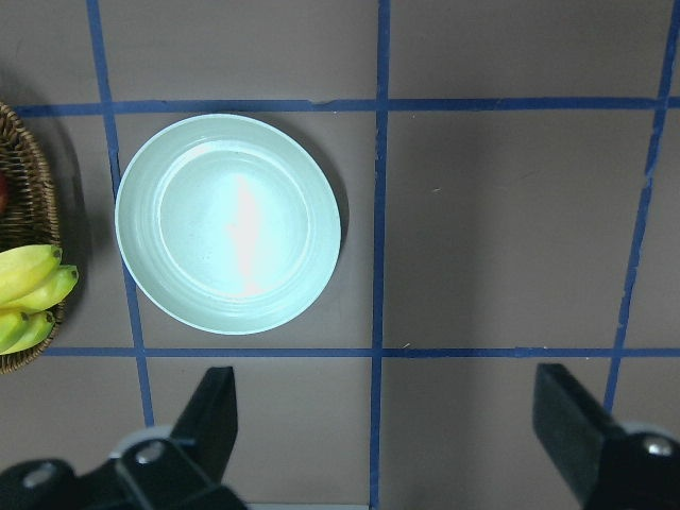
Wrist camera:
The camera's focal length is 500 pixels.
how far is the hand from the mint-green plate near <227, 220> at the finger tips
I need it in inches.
Something like 12.7 in.
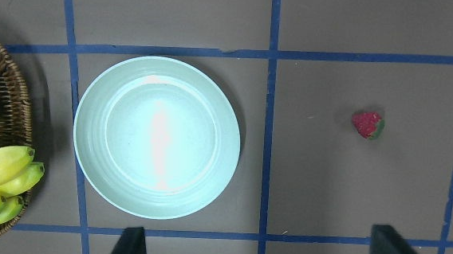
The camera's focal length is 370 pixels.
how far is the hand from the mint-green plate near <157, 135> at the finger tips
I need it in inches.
Something like 12.6 in.
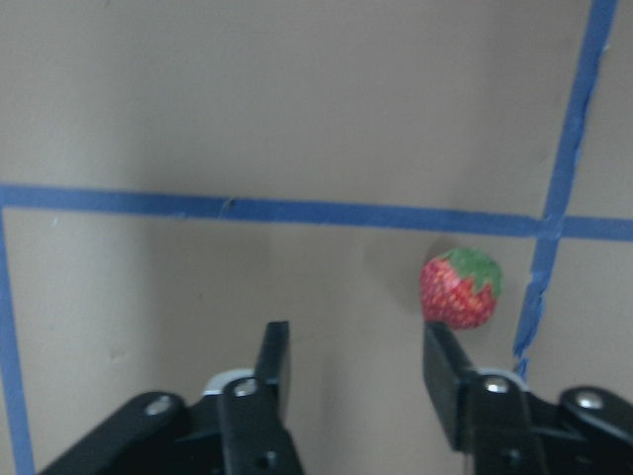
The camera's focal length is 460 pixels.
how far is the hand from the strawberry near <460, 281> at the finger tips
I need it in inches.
Something like 2.1 in.
